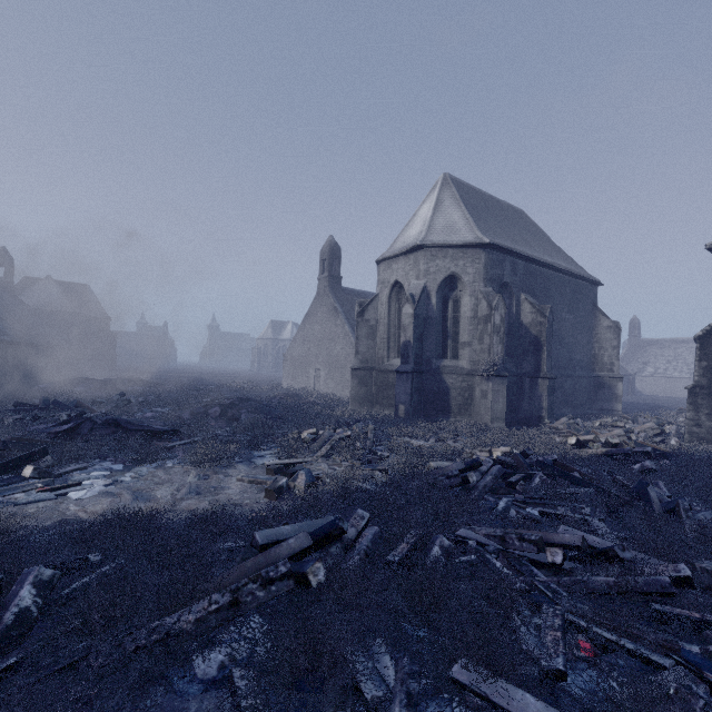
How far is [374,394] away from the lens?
16875mm

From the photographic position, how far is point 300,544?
3.77 metres

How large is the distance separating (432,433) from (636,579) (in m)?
8.97

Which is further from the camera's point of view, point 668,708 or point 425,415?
point 425,415

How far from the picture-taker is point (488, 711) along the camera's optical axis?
2287 millimetres

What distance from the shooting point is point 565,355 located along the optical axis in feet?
60.0

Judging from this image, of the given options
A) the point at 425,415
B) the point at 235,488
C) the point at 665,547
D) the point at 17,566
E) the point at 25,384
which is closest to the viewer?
the point at 17,566

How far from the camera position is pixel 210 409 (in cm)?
1344

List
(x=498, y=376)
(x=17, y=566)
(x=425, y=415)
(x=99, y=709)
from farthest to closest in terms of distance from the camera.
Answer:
(x=425, y=415), (x=498, y=376), (x=17, y=566), (x=99, y=709)

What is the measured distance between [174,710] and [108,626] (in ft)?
3.18

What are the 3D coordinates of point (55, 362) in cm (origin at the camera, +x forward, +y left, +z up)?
(2927, 2474, -50)

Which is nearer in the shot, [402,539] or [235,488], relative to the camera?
[402,539]

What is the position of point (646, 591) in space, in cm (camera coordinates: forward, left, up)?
(354, -289, -234)

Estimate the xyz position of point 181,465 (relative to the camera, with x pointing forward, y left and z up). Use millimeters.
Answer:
(7824, 3827, -2408)

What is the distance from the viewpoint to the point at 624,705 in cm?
233

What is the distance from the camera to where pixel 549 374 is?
15.0m

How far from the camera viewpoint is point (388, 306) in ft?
54.9

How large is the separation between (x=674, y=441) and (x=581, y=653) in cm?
1276

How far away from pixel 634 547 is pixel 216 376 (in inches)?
1999

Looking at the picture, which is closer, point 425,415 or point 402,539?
point 402,539

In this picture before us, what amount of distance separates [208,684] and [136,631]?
70 centimetres

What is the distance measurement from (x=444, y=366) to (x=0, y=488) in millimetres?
13272

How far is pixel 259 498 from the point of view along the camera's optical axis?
6.29 metres
